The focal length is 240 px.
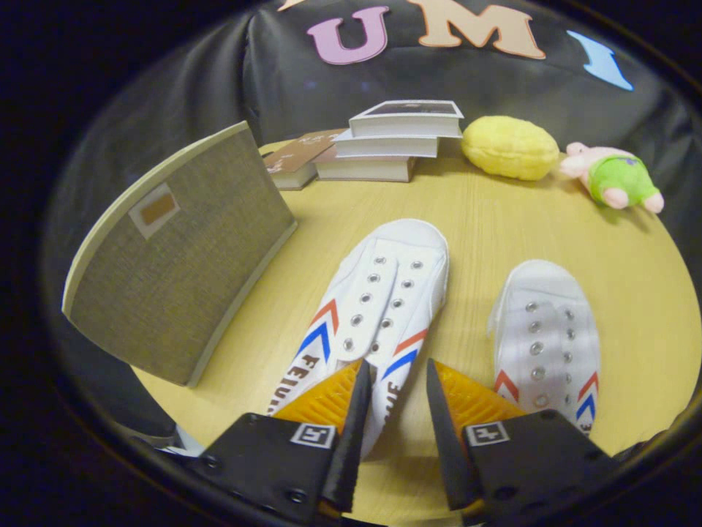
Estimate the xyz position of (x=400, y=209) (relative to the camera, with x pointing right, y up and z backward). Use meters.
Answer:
(0.063, 0.082, -0.306)

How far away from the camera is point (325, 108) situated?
2.248 feet

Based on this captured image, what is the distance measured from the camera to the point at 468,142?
0.306m

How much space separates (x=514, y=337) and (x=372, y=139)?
0.347 m

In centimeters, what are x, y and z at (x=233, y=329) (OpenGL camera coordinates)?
(-13.6, -8.0, -23.9)

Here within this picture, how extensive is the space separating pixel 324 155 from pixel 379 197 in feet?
0.535

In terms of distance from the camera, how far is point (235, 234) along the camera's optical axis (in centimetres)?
23.6

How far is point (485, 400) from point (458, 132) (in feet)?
1.211

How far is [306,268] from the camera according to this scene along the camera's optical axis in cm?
27.1

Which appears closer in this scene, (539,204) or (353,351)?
(353,351)

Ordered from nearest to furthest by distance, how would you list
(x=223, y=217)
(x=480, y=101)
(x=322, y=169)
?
1. (x=223, y=217)
2. (x=322, y=169)
3. (x=480, y=101)

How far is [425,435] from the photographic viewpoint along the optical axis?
12.4cm

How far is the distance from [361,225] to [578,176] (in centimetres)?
39.0

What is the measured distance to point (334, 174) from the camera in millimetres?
387

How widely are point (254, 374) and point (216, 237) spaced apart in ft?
0.505

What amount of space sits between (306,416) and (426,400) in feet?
0.345

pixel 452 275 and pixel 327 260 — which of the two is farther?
pixel 327 260

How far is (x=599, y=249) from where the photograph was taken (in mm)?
177

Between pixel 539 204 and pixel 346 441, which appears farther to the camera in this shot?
pixel 539 204

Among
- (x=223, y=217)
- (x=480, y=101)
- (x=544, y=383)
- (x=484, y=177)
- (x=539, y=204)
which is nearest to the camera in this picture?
(x=544, y=383)

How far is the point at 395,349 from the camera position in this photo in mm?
140

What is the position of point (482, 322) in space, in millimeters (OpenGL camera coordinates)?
(109, -57, -175)

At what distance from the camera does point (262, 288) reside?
0.267 metres
